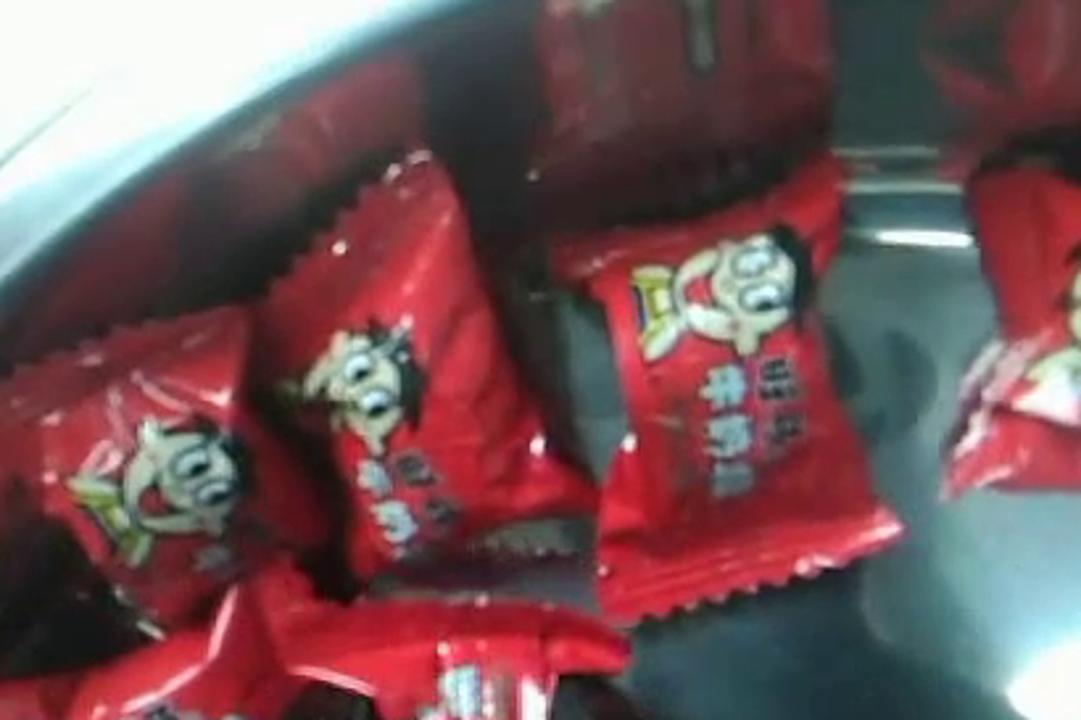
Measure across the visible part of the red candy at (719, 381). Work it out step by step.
Actual size ≈ 3.5 cm
Edges: (692, 221), (754, 585)
Size in pixels = sqrt((754 - 692)^2 + (585 - 221)^2) = 369 px
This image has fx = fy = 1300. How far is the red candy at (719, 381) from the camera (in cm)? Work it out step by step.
Depth = focal length * actual size / size in pixels = 1300 * 3.5 / 369 = 12.3 cm
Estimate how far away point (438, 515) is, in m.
0.12
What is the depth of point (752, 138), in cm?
11.7
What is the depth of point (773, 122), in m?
0.12
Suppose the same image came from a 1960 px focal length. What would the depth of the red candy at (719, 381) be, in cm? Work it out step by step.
Depth = focal length * actual size / size in pixels = 1960 * 3.5 / 369 = 18.6 cm
